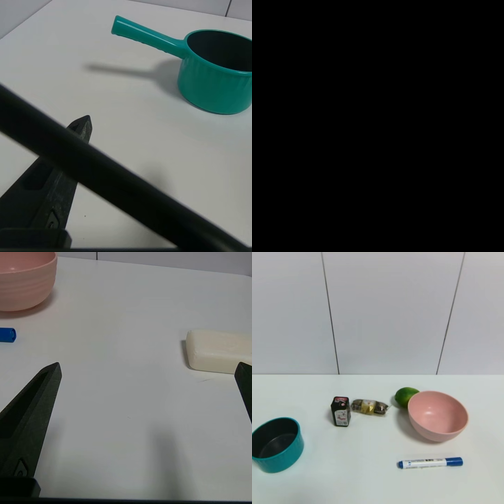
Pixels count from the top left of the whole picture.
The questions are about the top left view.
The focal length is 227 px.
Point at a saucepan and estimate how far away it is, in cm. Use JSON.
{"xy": [222, 85], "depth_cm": 24.8}
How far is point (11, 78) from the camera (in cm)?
28.0
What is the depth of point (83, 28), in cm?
40.8
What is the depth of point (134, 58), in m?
0.355
